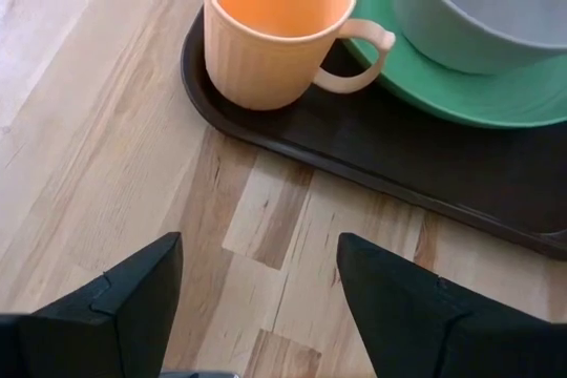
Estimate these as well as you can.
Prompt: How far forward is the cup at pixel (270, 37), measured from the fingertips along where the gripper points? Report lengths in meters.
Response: That'd be 0.098 meters.

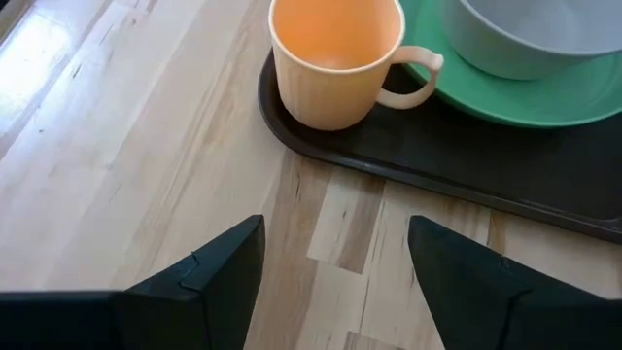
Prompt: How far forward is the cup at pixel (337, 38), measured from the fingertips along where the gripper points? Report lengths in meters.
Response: That'd be 0.183 meters.

